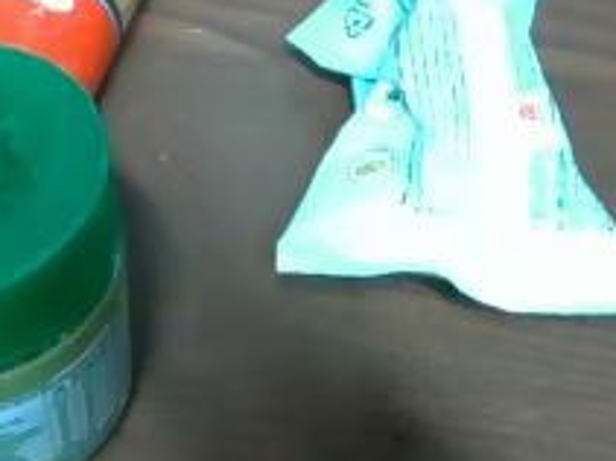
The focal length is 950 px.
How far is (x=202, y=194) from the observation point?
272 millimetres

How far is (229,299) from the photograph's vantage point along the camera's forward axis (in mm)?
250

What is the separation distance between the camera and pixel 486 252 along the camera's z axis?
0.772 ft

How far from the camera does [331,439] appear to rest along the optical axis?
23.0 centimetres

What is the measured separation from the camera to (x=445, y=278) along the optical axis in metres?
0.240

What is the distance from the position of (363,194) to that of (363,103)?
0.034 meters

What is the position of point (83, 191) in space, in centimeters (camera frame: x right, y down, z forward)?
(-3.9, -0.7, 16.3)

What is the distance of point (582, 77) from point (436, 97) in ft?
0.302

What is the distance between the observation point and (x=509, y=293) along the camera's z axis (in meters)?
0.239

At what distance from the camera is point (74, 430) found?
0.198m

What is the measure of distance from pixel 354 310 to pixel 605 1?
15.7 cm

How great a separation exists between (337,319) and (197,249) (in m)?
0.042

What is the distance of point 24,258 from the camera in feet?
0.503

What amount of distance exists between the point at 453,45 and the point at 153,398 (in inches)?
4.56

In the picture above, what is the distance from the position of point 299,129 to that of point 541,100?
0.073m

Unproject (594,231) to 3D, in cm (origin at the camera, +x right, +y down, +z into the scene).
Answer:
(6.5, 0.0, 24.0)

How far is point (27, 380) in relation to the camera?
0.170 metres

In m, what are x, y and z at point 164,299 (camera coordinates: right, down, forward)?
(-0.038, 0.018, 0.248)
